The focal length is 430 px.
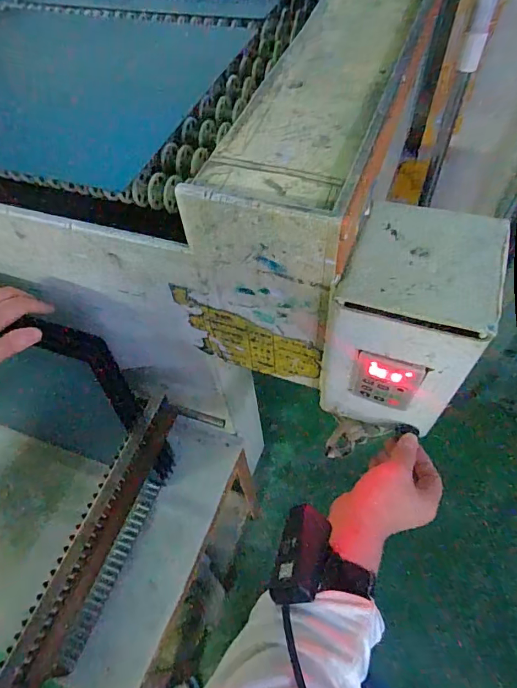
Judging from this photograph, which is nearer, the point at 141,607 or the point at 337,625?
the point at 337,625

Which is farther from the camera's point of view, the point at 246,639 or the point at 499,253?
the point at 499,253

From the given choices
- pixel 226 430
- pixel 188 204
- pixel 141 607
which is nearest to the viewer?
pixel 188 204

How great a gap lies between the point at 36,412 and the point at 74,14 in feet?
2.479

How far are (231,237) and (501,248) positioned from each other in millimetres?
232

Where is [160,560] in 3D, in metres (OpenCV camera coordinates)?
(-0.165, 0.364, 0.710)

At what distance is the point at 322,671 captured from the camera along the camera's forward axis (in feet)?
0.902

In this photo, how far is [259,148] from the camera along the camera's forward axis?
0.391 m

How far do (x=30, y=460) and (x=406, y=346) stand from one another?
776 mm

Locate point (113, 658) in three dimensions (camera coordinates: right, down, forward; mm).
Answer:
(-219, 476, 635)

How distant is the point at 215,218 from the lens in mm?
358

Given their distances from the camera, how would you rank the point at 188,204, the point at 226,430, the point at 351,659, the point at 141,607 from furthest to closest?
the point at 226,430 → the point at 141,607 → the point at 188,204 → the point at 351,659

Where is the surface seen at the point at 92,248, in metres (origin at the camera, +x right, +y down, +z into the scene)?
(-0.179, -0.103, 0.460)

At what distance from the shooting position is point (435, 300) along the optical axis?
340 mm

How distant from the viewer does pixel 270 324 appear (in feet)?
1.488

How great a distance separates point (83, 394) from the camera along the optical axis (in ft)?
2.957

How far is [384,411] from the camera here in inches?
18.42

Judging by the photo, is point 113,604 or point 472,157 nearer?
point 113,604

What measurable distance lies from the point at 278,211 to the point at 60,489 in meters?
0.726

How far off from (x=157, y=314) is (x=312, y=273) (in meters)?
0.231

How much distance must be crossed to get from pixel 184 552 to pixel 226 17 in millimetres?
874

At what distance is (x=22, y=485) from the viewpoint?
2.653ft

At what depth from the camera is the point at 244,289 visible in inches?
16.61
